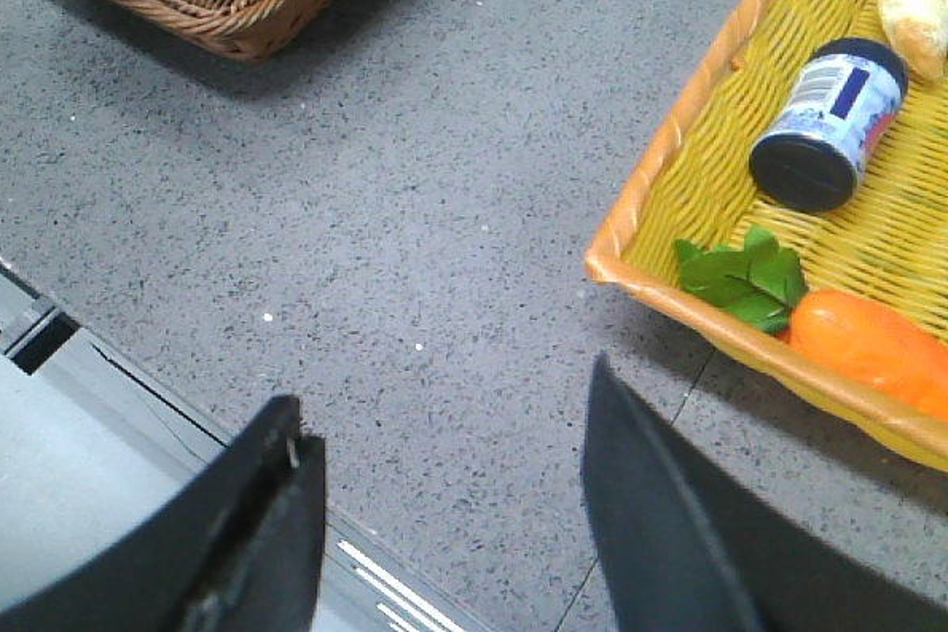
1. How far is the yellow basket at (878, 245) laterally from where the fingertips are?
7.8 inches to the right
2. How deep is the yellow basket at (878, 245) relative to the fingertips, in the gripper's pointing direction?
9.4 inches
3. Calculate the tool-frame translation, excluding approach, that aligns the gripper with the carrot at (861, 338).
6.1 inches to the right; 2.7 inches down
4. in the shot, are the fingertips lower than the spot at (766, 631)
no
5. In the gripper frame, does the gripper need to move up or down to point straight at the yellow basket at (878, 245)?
down
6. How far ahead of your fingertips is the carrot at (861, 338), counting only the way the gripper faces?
6.5 inches
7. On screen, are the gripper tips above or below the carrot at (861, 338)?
below
